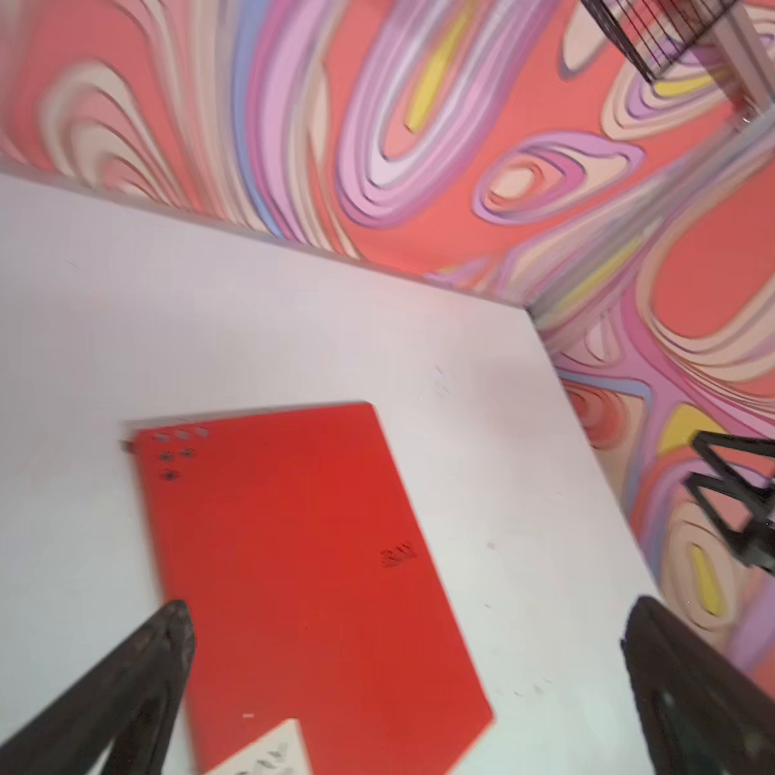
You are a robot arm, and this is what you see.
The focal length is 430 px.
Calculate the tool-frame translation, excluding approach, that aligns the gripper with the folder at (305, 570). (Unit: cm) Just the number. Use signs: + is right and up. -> -8.1, -21.1
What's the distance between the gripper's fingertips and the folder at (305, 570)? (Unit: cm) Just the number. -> 30.3
